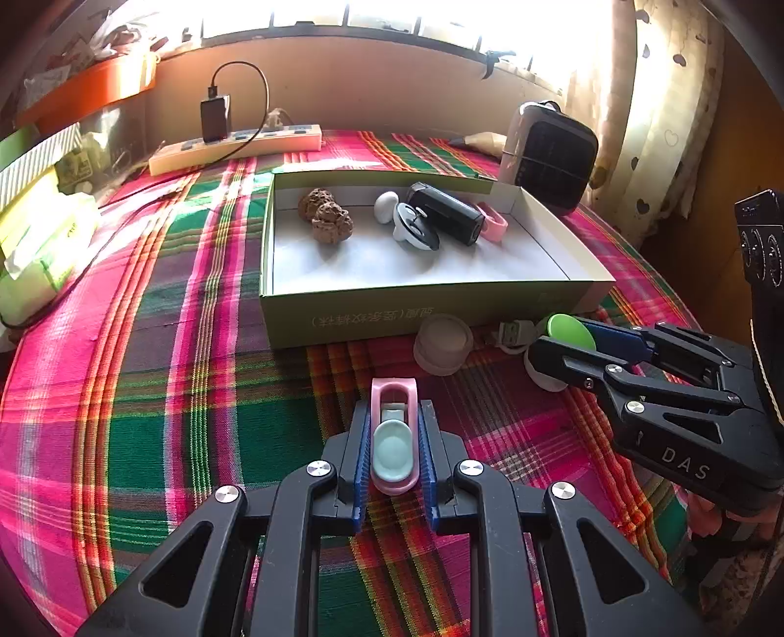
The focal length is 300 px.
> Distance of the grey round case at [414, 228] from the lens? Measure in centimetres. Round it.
20cm.
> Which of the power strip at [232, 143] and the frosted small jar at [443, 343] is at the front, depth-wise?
Closer: the frosted small jar
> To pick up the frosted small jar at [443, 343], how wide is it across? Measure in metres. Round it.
About 0.03m across.
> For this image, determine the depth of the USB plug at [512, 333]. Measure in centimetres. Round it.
I'd estimate 16cm.
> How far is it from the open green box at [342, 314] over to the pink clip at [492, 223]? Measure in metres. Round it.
Close to 0.17m.
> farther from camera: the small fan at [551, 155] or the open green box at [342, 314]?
Probably the small fan.
